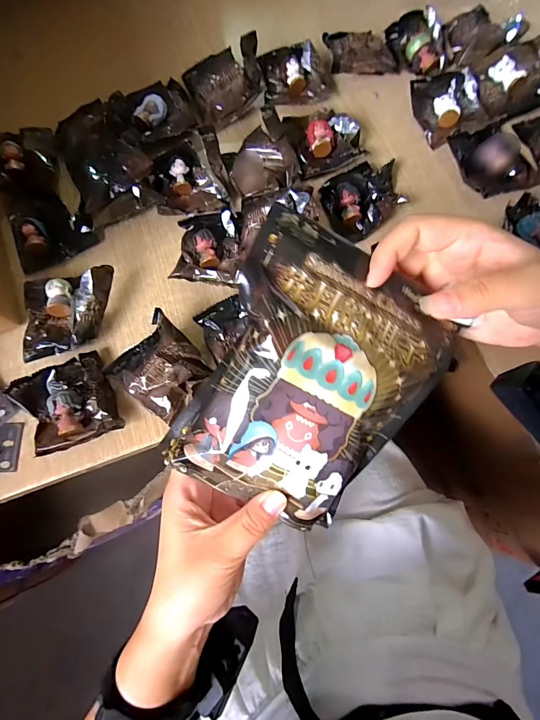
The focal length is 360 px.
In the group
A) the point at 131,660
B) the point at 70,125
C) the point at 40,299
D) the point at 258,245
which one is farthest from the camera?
the point at 70,125

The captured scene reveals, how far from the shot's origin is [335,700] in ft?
1.021

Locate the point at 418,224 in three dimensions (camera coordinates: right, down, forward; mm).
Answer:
(78, -71, 187)

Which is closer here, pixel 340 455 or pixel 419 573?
pixel 340 455

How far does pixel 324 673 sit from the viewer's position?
33.1 centimetres

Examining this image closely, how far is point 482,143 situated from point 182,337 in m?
0.415

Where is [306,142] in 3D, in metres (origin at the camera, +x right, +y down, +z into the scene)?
(0.043, -0.257, 0.422)

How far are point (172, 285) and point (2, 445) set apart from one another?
221mm

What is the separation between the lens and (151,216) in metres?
0.402

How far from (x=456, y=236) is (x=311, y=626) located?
0.386m

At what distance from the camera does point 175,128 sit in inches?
16.83

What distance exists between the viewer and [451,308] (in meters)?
0.177

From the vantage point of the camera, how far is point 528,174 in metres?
0.411

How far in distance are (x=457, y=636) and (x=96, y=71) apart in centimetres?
80.6

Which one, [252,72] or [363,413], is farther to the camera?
[252,72]

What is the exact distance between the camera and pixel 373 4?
1.700 ft

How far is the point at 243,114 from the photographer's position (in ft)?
1.407

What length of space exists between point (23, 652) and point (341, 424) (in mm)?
1767

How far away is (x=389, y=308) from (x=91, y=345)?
29.3 centimetres

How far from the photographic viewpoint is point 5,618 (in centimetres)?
127.1

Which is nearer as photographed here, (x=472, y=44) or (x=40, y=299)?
(x=40, y=299)

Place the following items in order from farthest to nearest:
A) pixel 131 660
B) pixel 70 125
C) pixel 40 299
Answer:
1. pixel 70 125
2. pixel 40 299
3. pixel 131 660

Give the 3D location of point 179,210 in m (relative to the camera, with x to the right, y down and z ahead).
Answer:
(-0.100, -0.166, 0.396)
